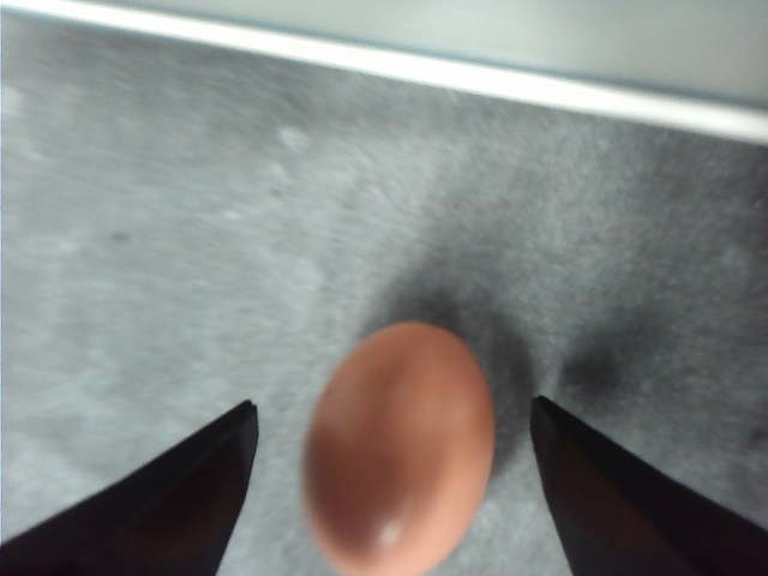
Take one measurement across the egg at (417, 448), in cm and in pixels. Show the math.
Real span ≈ 4.2 cm
Endpoints: (305, 448), (492, 448)
Apparent span = 492 - 305 = 187 px
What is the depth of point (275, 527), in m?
0.157
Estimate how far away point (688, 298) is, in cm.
13.2
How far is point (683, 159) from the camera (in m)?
0.136
